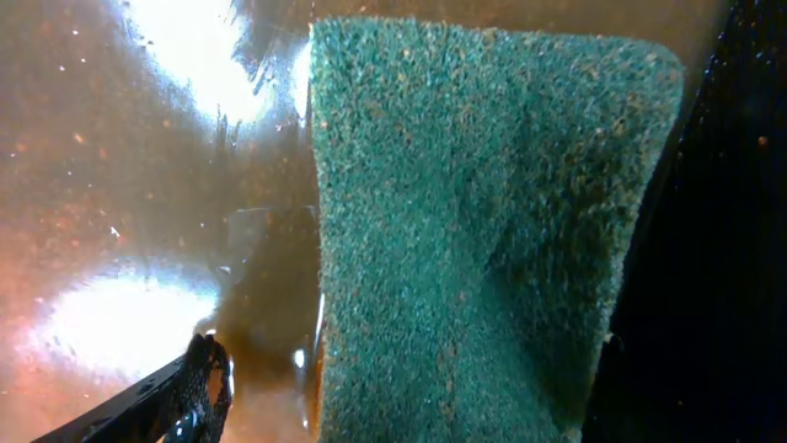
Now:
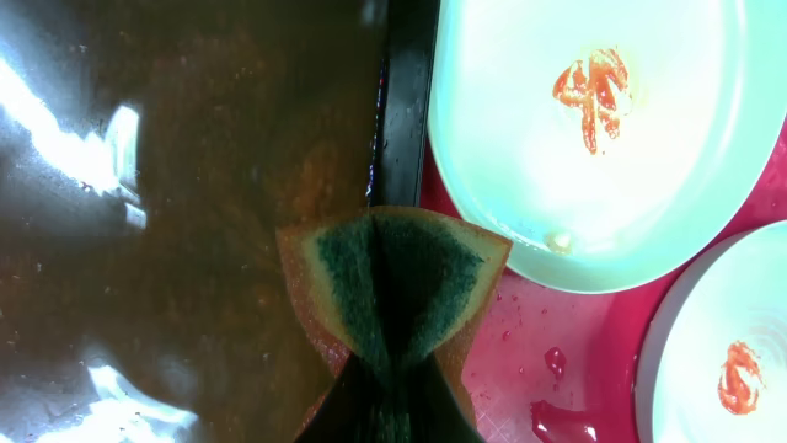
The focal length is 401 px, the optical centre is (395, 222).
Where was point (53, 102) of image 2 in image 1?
out of view
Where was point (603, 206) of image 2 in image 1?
out of view
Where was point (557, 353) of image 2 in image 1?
out of view
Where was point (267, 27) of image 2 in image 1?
out of view
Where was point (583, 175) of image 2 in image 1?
out of view
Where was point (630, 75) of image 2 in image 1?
out of view
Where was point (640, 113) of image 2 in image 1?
out of view
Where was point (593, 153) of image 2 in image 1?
out of view
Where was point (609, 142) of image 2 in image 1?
out of view
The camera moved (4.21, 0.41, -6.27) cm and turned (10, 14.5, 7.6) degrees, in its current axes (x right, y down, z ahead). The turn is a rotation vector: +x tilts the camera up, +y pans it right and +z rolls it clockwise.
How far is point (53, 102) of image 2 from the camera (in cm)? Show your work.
Match in image 1: out of view, so can't triangulate
Estimated depth ≈ 13.2 cm
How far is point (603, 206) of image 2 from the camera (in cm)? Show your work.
Match in image 1: out of view, so can't triangulate
Estimated depth ≈ 19.3 cm
